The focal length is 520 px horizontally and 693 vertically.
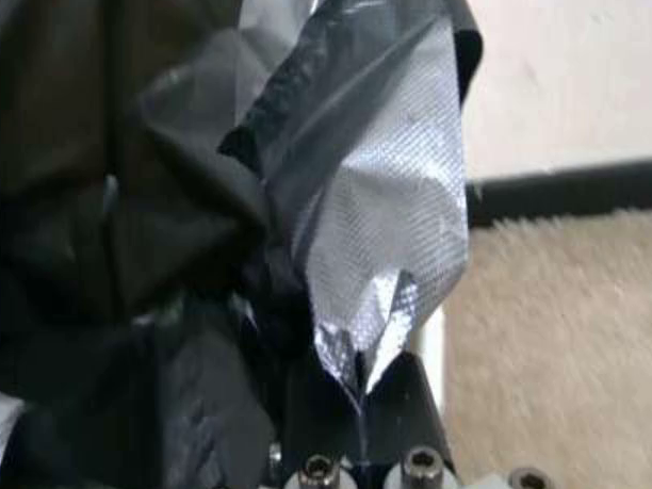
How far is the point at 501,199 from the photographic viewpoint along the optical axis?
661mm

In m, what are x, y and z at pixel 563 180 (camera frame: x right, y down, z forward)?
(0.287, -0.057, 0.648)

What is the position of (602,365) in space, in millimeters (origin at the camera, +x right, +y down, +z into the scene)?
(276, 92, 523)

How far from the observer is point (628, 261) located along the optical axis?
59.8 cm

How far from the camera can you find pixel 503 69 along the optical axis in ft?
1.914

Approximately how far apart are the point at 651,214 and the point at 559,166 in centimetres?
11.7

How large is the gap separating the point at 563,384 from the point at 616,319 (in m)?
0.089

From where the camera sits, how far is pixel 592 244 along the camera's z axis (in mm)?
625

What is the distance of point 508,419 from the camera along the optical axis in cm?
50.7

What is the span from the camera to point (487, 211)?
2.193ft

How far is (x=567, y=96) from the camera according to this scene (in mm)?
594

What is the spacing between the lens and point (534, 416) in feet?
1.652

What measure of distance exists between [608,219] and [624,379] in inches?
7.56

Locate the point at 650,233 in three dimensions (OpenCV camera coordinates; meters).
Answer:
(0.377, -0.008, 0.619)

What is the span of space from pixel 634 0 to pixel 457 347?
31.4cm

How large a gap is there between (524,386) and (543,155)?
0.224m

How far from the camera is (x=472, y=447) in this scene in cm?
49.4
